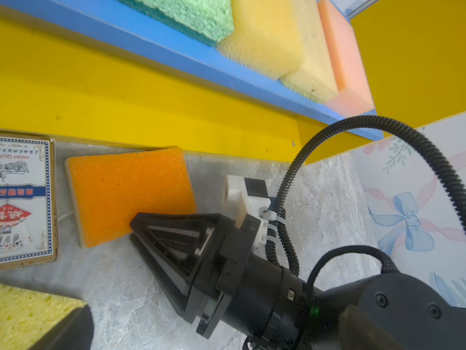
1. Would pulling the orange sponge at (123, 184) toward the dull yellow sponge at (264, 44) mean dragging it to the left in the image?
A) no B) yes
A) no
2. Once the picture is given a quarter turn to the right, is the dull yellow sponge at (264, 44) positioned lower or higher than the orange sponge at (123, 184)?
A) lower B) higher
A) lower
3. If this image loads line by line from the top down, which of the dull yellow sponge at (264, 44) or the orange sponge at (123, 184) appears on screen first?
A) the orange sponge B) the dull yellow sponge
B) the dull yellow sponge
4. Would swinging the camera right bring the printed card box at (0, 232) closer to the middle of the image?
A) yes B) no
B) no
